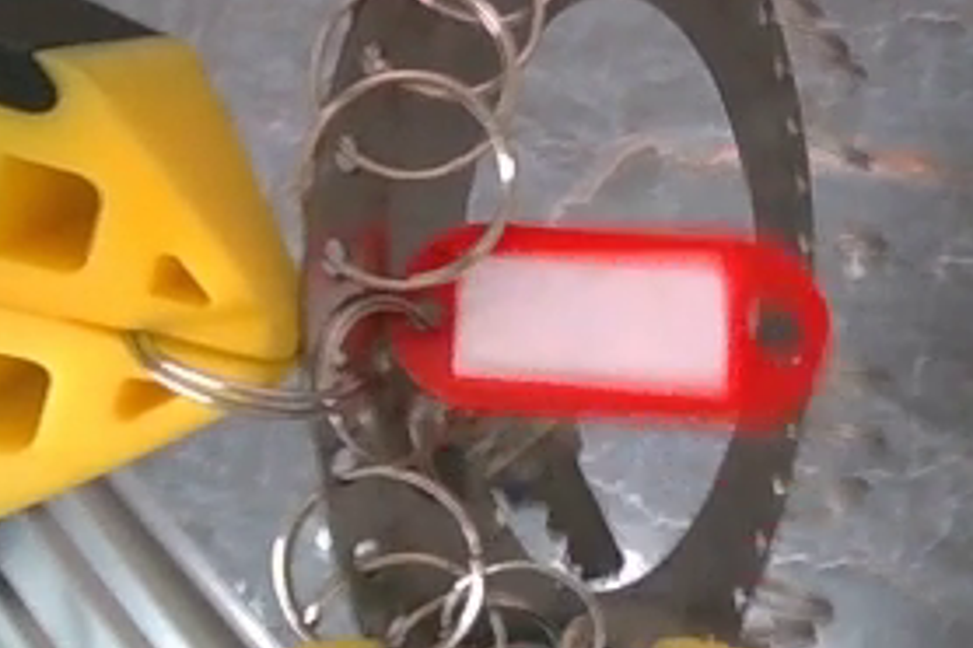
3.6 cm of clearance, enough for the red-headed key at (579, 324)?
Yes.

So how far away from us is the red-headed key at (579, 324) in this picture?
Around 15.0 cm.

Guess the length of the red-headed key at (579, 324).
I make the red-headed key at (579, 324) about 4.5 cm.

